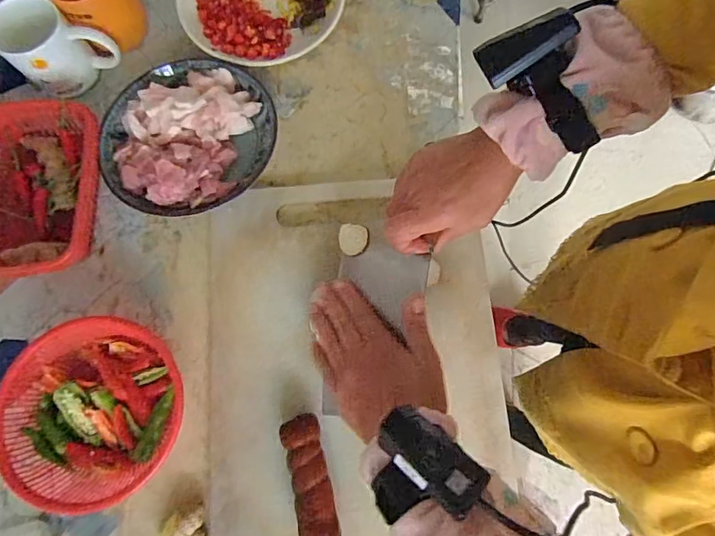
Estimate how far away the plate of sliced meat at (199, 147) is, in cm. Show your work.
Edge pixels: (100, 137), (277, 137)
Actual size: about 20.2 cm
Size in the image = 277 - 100 = 177 px
Focal length: about 480 px
Distance from the camera = focal length * actual size / size in the image = 480 * 20.2 / 177 = 54.8 cm
